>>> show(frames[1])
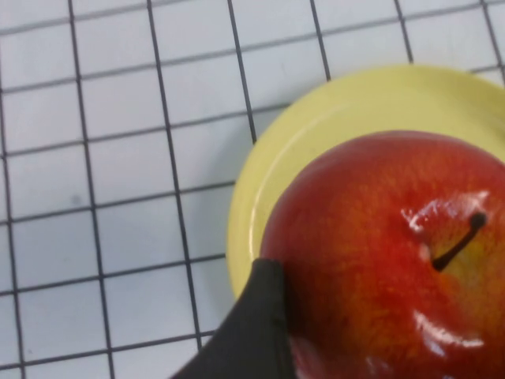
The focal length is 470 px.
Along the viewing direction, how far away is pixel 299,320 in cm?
About 9.7 cm

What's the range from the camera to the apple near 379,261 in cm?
About 9.1 cm

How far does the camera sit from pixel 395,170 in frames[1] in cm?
About 9.8 cm

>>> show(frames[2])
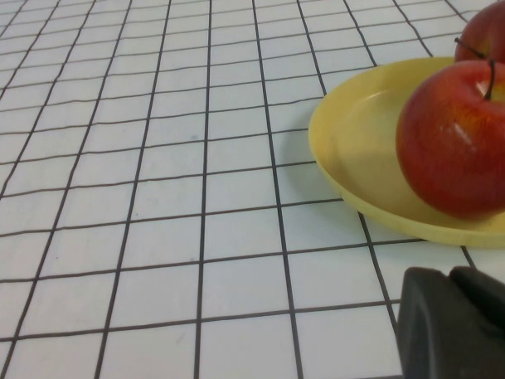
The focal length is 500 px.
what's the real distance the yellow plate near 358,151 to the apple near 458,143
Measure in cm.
About 10.0 cm

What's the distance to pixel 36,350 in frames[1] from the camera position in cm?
About 25.8 cm

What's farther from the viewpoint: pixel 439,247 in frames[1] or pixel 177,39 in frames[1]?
Pixel 177,39 in frames[1]

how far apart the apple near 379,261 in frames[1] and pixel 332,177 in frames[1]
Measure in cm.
About 2.1 cm

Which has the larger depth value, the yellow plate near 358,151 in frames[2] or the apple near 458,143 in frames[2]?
The yellow plate

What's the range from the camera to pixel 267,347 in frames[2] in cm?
About 24.0 cm

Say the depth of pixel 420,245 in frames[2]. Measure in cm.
About 27.5 cm

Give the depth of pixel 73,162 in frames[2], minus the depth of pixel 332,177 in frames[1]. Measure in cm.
27.0 cm

